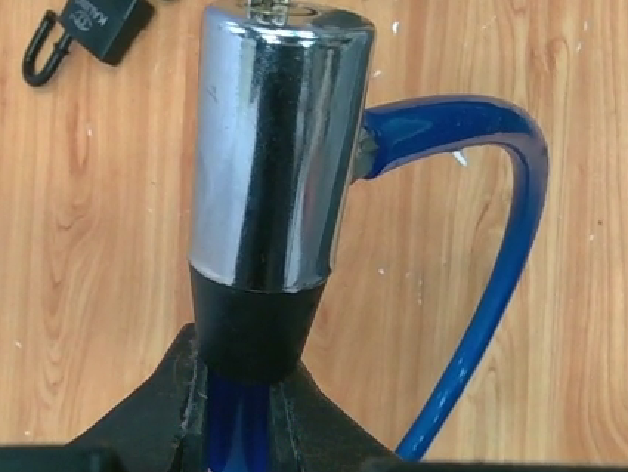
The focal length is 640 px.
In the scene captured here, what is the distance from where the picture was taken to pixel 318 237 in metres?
0.096

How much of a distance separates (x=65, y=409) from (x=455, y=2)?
355 mm

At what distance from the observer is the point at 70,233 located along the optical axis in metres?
0.436

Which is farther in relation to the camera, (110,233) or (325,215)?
(110,233)

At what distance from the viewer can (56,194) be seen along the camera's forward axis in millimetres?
444

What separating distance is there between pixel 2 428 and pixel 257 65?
1.502 feet

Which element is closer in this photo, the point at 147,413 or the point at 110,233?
the point at 147,413

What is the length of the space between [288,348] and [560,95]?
0.268 m

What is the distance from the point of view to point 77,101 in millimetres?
443

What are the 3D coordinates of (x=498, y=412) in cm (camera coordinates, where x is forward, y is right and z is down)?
(32.5, 9.1, 8.8)

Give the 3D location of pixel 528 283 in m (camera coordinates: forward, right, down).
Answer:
(0.325, 0.104, 0.024)

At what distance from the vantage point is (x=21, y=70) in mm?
467

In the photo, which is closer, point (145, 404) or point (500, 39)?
point (145, 404)

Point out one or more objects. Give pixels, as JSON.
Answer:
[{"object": "blue cable", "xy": [513, 249]}]

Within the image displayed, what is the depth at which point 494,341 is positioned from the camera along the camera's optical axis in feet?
1.079

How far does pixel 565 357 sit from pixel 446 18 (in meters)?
0.183

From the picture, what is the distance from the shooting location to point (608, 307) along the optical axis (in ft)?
1.025

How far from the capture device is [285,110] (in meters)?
0.085
